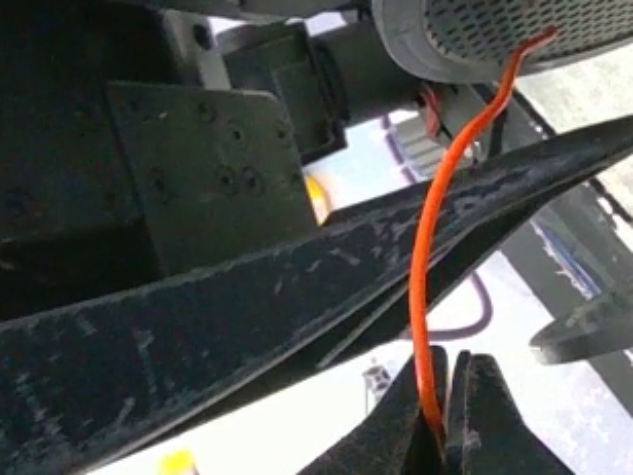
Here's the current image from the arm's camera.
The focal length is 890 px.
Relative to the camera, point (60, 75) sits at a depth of 15.0 centimetres.
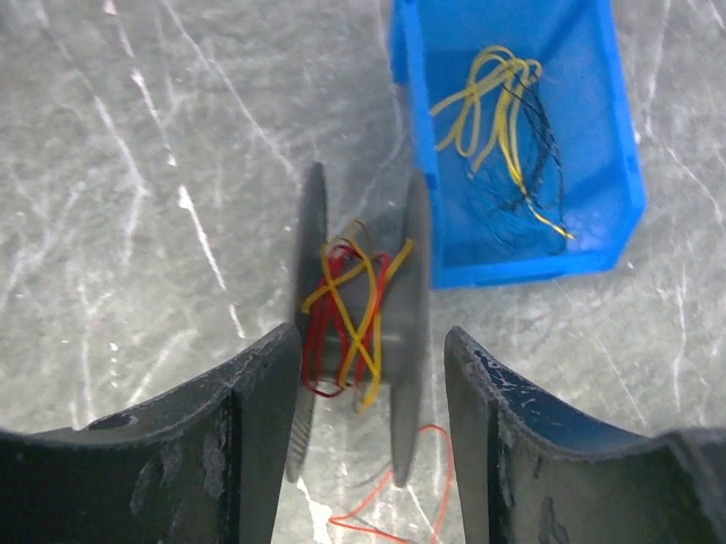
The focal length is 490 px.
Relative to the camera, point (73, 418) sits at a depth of 41.0 centimetres.
